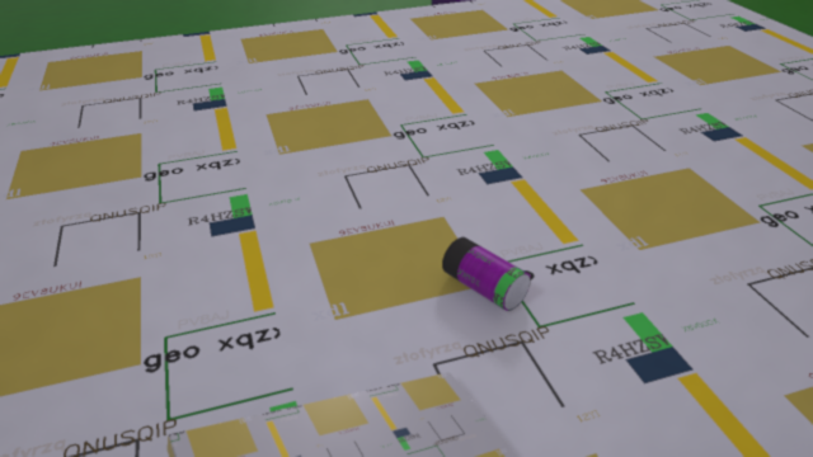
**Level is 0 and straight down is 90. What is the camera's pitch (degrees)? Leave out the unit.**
36

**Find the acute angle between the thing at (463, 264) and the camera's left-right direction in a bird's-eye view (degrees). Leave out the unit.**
46

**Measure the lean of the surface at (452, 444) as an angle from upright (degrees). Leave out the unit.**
74

